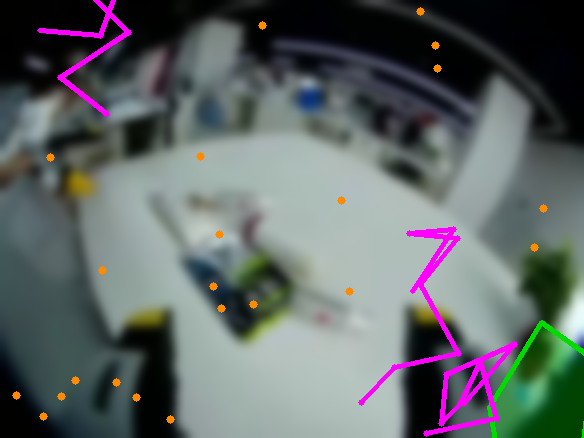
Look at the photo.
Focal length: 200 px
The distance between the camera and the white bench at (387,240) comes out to 17.7 inches.
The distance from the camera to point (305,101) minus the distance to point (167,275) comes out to 89.7 inches.
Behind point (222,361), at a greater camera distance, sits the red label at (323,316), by 2.7 inches.
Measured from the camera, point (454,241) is 23.4 inches away.
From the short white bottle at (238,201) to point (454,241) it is 30.6 inches.
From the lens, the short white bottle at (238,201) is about 14.8 inches away.
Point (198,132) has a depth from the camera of 108.1 inches.
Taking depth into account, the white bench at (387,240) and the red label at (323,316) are 11.6 inches apart.
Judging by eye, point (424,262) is 16.6 inches from the camera.
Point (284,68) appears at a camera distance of 174.1 inches.
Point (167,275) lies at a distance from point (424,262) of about 21.4 inches.
